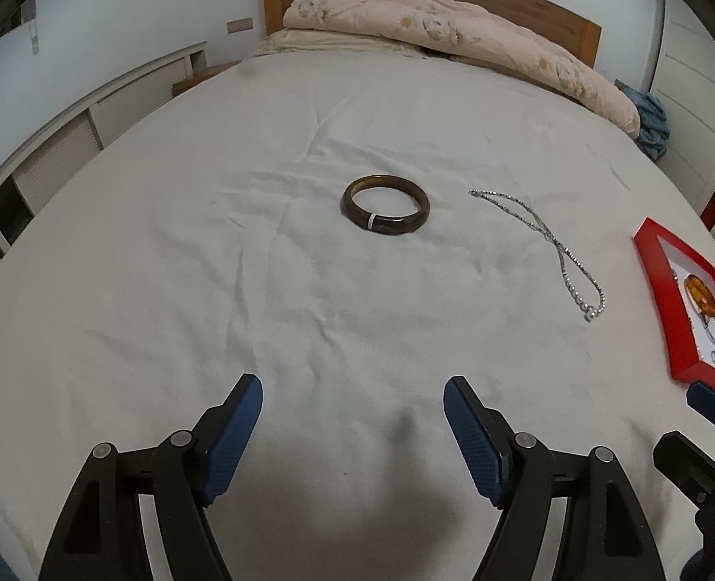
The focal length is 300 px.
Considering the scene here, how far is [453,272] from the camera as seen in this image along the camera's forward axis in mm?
203

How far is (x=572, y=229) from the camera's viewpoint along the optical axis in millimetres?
246

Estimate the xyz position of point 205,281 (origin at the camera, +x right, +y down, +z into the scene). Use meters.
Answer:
(-0.108, -0.007, 0.194)

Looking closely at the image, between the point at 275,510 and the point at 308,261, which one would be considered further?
the point at 308,261

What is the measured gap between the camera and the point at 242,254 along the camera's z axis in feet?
0.687

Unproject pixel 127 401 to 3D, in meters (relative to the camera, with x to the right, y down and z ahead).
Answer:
(-0.145, 0.069, 0.136)

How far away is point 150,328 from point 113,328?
1.57 inches

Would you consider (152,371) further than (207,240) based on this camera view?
No

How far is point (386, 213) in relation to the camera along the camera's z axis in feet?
0.780

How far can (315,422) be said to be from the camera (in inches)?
5.53

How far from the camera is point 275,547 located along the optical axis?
0.325ft

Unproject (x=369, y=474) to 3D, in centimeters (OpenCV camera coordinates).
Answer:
(0.6, 8.9, 12.5)

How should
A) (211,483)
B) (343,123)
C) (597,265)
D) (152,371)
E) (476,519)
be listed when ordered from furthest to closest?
(343,123) > (597,265) > (152,371) > (476,519) > (211,483)

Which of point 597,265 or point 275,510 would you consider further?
point 597,265

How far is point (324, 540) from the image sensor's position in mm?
103

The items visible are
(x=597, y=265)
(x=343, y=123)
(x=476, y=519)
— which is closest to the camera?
(x=476, y=519)

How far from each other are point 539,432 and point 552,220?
0.213 m

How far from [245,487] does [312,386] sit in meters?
0.066

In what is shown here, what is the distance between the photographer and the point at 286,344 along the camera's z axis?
0.547ft

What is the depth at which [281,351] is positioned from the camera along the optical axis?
16.4 cm

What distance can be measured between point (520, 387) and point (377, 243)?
13.9cm

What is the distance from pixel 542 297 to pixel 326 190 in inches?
7.94

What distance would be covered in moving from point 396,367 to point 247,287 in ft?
0.358
